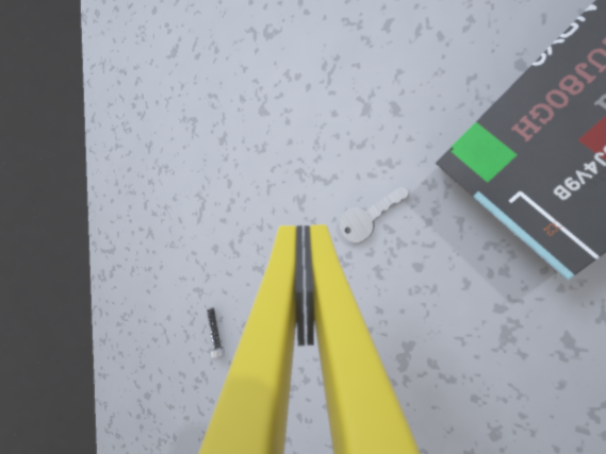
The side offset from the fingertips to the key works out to 3.6 cm right.
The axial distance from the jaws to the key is 4.8 cm.
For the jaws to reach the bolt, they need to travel 6.4 cm left, 10.4 cm down and 6.0 cm forward.
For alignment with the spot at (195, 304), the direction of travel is left.
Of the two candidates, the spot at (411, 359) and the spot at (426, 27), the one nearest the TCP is the spot at (411, 359).
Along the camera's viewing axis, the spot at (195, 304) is 24.9 cm out.
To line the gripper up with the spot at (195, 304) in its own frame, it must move 9.5 cm down.
